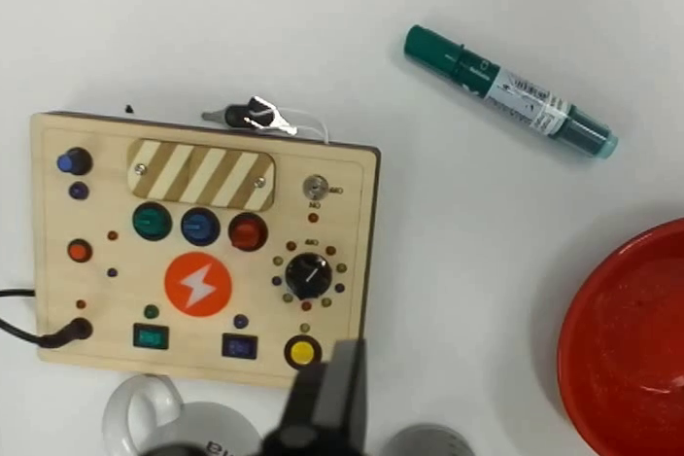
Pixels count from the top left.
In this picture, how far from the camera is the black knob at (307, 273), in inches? 16.0
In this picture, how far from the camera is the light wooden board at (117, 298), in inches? 16.6
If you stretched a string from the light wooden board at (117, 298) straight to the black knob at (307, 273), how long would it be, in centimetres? 11.7
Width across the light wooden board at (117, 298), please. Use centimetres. 19.4
